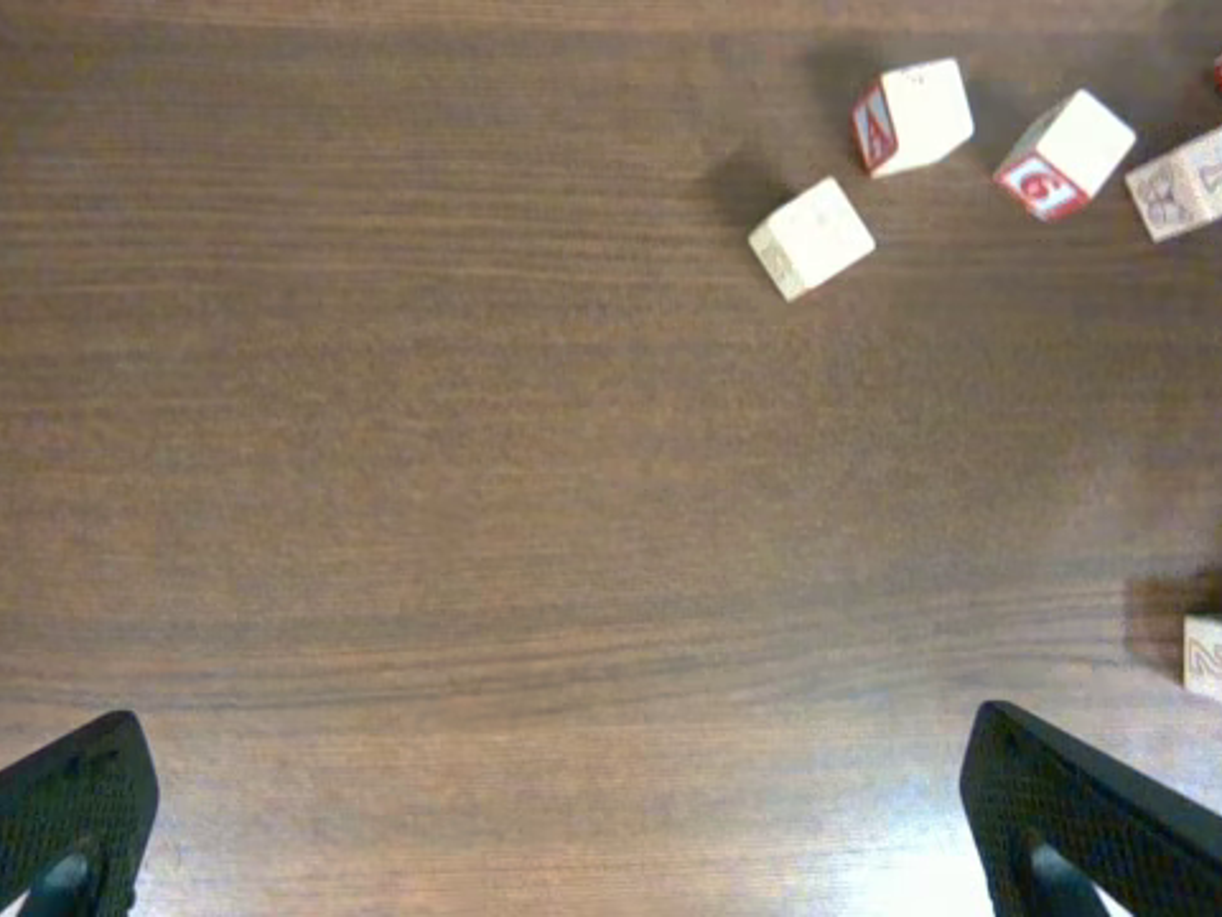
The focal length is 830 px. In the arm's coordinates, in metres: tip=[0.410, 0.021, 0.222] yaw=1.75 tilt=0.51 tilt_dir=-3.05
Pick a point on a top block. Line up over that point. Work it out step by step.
Top block: at (910, 115)
Where the gripper would land: (532, 578)
Error right in the picture ≈ 0.140 m
Error up in the picture ≈ 0.177 m
Picture right, in the arm's axes = (cos(yaw), sin(yaw)) = (cos(1.75), sin(1.75)) = (-0.178, 0.984)
Picture up, in the arm's axes = (-sin(yaw), cos(yaw)) = (-0.984, -0.178)
Move = error right * picture right + error up * picture up = 0.140 * (-0.178, 0.984) + 0.177 * (-0.984, -0.178) = (-0.199, 0.106) m
New position = tip + move = (0.410, 0.021) + (-0.199, 0.106) = (0.211, 0.127) m
Distance to move = sqrt((-0.199)^2 + 0.106^2) = 0.225 m
Lined up before moving (within 0.02 m)? 0.225 >= 0.02, so no
